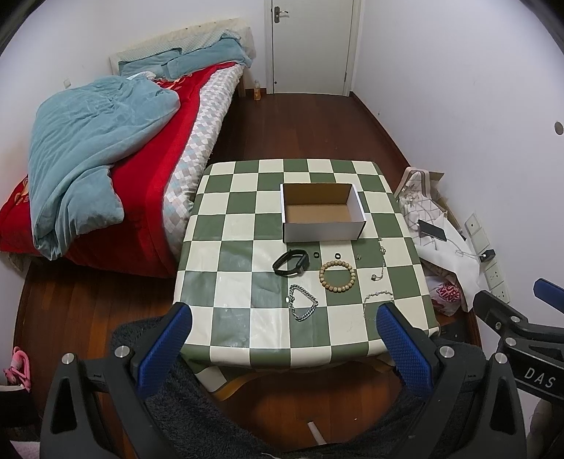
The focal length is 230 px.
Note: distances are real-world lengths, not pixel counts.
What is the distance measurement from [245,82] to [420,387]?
2.594 meters

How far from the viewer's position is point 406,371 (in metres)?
0.071

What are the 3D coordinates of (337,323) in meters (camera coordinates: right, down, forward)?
(0.107, 0.179, 0.395)

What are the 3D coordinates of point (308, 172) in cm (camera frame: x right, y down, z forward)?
(8.0, -17.1, 65.3)

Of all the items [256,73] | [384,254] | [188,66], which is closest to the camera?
[384,254]

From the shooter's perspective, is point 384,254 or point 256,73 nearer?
point 384,254

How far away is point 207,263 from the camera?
47.2 cm

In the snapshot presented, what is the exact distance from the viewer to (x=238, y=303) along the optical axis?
42.0 cm

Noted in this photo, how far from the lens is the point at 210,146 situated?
0.803 metres

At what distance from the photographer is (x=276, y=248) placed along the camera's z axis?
49.8cm

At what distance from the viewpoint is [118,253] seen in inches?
24.62

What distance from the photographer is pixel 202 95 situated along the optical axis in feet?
3.338

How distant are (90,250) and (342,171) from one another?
0.925 m

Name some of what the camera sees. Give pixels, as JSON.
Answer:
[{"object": "blue blanket", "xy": [90, 161]}, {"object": "wooden bead bracelet", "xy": [336, 276]}, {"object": "closed door", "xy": [311, 39]}, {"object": "empty white cardboard box", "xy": [321, 217]}, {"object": "thick silver chain", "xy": [301, 302]}, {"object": "black band", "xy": [291, 261]}]

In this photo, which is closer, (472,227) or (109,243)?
(109,243)

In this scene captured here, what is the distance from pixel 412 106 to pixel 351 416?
5.553 feet

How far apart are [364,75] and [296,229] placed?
2.123 m

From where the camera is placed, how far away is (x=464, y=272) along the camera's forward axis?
0.634 m
